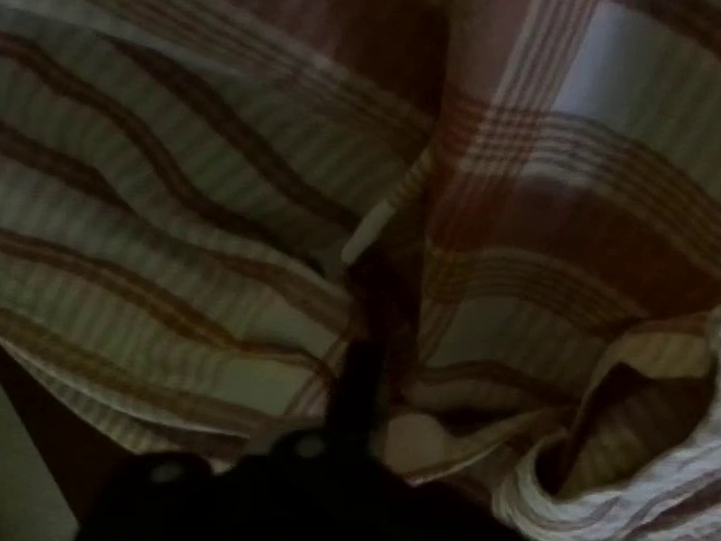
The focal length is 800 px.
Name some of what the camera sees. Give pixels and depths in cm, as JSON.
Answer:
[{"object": "cloth", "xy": [704, 52], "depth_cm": 18.0}]

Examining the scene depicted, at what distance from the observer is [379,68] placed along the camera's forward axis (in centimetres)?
19.1

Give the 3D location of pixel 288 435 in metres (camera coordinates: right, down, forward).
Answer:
(-0.010, 0.024, 0.118)

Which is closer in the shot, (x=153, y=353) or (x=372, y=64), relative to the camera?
(x=372, y=64)

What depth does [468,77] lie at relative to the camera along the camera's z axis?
0.570 ft

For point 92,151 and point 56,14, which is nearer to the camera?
point 56,14

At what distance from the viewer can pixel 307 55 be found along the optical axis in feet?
0.616

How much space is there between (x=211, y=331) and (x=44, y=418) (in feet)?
0.476

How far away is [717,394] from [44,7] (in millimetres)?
178

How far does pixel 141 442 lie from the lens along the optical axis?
0.812ft

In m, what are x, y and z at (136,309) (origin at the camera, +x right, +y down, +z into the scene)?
(-0.065, 0.012, 0.245)

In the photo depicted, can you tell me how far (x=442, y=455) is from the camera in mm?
242

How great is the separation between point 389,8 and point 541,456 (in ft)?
0.437

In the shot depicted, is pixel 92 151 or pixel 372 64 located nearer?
pixel 372 64

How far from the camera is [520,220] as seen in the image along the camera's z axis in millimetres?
210

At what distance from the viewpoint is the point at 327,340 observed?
0.750 feet

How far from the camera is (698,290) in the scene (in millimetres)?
208

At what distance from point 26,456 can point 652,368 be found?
6.064 ft
